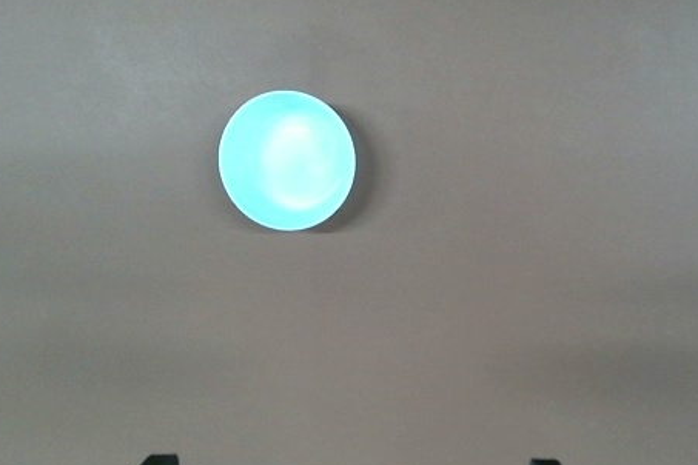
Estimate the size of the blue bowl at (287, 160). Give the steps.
Actual size ≈ 12.2 cm
Edges: (287, 91), (287, 230)
Size in the image = 230 − 91 = 139 px
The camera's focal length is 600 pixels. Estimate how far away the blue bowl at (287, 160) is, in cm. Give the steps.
Distance from the camera = focal length × actual size / size in the image = 600 × 12.2 / 139 = 52.7 cm
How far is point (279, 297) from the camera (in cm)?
58.0
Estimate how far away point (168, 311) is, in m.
0.59
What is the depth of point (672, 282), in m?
0.56
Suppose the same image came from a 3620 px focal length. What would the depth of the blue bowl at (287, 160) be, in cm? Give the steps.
Distance from the camera = focal length × actual size / size in the image = 3620 × 12.2 / 139 = 317.7 cm
